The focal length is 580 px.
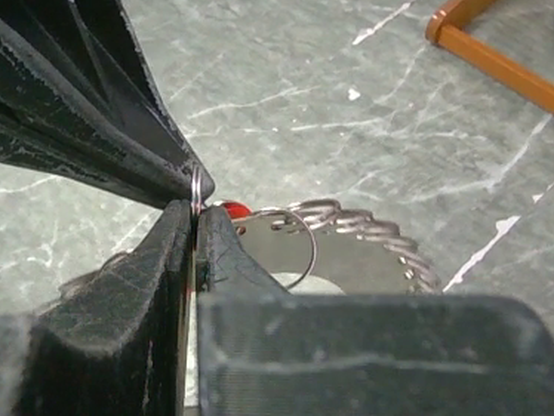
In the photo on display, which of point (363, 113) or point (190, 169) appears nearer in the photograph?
point (190, 169)

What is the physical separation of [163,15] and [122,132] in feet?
1.780

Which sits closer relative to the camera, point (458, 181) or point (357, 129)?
point (458, 181)

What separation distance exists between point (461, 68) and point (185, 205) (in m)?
0.476

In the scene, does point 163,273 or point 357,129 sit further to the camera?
point 357,129

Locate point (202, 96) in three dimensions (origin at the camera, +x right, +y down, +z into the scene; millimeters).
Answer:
(-76, -112, 578)

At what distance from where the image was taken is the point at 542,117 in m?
0.523

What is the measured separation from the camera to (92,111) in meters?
0.132

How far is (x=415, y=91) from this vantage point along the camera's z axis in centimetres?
55.2

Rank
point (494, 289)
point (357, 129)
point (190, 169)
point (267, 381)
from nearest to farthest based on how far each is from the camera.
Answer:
point (267, 381) → point (190, 169) → point (494, 289) → point (357, 129)

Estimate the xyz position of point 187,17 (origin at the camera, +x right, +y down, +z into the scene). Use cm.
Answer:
(-10.1, -21.6, 63.6)

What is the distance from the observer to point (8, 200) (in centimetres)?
54.6

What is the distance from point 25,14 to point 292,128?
0.416m

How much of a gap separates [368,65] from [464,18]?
0.337 ft

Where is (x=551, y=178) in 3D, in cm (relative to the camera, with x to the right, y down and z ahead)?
(22.3, -2.5, 49.5)

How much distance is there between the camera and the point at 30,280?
0.503 metres

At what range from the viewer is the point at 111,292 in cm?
8.4

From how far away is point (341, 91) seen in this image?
561mm

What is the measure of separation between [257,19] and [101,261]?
307mm

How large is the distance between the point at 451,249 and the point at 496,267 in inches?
1.37

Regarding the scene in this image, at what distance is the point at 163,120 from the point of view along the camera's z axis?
0.165 meters

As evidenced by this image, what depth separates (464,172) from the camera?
0.507 meters

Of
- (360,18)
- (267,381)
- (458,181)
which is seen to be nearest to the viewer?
(267,381)
